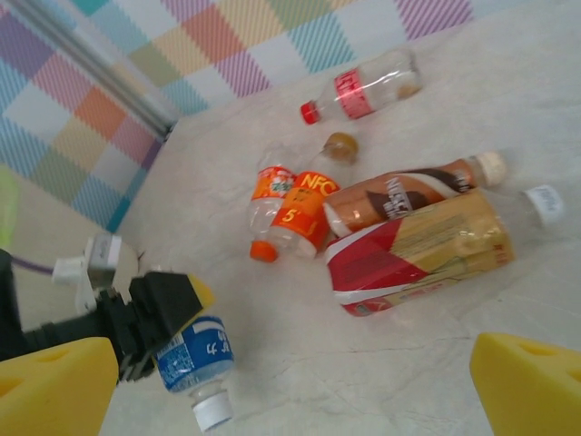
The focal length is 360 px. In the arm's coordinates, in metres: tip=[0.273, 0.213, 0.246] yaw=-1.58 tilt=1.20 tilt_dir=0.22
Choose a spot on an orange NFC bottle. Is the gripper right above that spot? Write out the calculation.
Orange NFC bottle: at (300, 229)
Spot straight below the gripper: below the image
Offset right in the image ≈ -0.091 m
Offset up in the image ≈ 0.191 m
Image right, in the arm's axes = (cos(yaw), sin(yaw)) = (cos(-1.58), sin(-1.58)) = (-0.009, -1.000)
Image up, in the arm's axes = (-sin(yaw), cos(yaw)) = (1.000, -0.009)
Move = offset right · image right + offset up · image up = -0.091 · (-0.009, -1.000) + 0.191 · (1.000, -0.009) = (0.192, 0.089) m
Goal = tip + move = (0.273, 0.213) + (0.192, 0.089) = (0.465, 0.302) m
Distance to move = √(0.192² + 0.089²) = 0.212 m
Lined up (within 0.02 m)? 0.212 ≥ 0.02, so no
